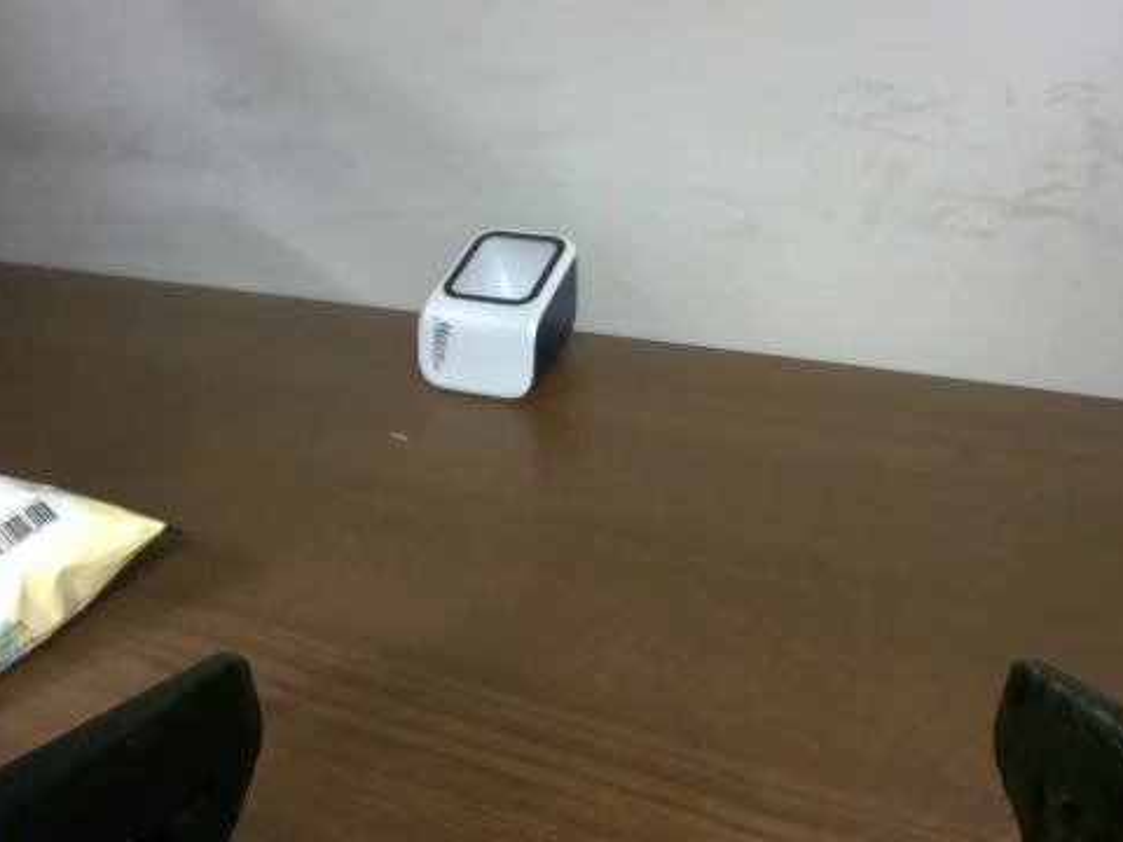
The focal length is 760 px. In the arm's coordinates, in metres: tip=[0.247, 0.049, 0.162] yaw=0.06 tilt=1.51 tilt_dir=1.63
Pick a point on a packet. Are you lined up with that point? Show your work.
Packet: at (5, 548)
Spot straight below the gripper: below the image
Gap right in the image: about -0.258 m
Gap up in the image: about 0.185 m
Image right, in the arm's axes = (cos(yaw), sin(yaw)) = (cos(0.06), sin(0.06)) = (0.998, 0.060)
Image up, in the arm's axes = (-sin(yaw), cos(yaw)) = (-0.060, 0.998)
Move = gap right * image right + gap up * image up = -0.258 * (0.998, 0.060) + 0.185 * (-0.060, 0.998) = (-0.269, 0.169) m
Target = tip + move = (0.247, 0.049) + (-0.269, 0.169) = (-0.022, 0.218) m
Length of the move = sqrt((-0.269)^2 + 0.169^2) = 0.318 m
Lined up (within 0.02 m)? 0.318 >= 0.02, so no
